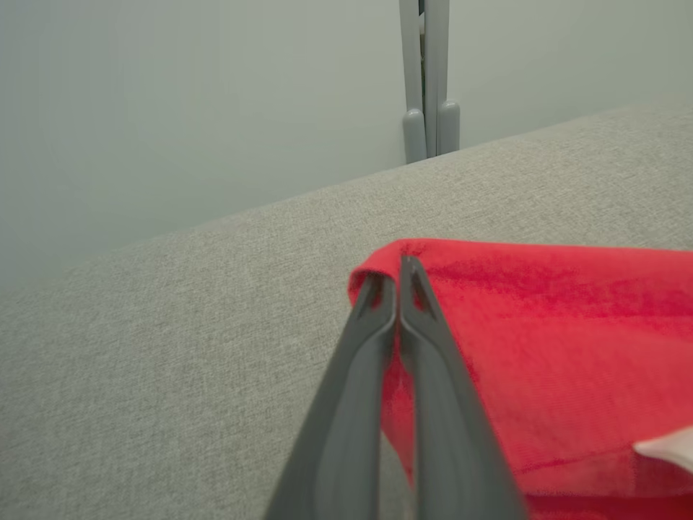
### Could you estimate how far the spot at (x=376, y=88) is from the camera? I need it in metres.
0.566 metres.

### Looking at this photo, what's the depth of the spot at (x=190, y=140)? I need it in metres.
0.557 metres.

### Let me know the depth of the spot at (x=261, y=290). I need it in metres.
0.211 metres.

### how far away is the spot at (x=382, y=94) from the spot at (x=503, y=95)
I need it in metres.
0.237 metres.

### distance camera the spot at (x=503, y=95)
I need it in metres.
0.620 metres.

